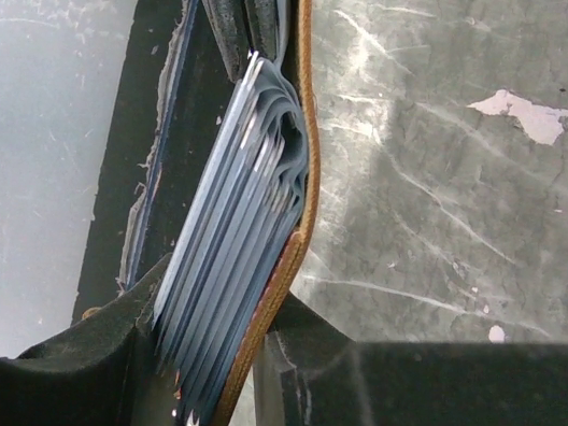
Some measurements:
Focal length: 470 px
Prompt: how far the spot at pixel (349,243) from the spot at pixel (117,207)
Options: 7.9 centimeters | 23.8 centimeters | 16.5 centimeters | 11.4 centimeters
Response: 16.5 centimeters

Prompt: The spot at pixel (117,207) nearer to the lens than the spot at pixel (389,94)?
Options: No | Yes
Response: No

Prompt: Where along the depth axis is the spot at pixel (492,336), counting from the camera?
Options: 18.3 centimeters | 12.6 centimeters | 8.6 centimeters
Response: 18.3 centimeters

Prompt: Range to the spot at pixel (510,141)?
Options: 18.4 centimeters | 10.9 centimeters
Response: 18.4 centimeters

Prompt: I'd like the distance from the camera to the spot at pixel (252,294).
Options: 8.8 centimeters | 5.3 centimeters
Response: 8.8 centimeters

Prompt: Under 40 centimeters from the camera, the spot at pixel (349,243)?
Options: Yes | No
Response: Yes

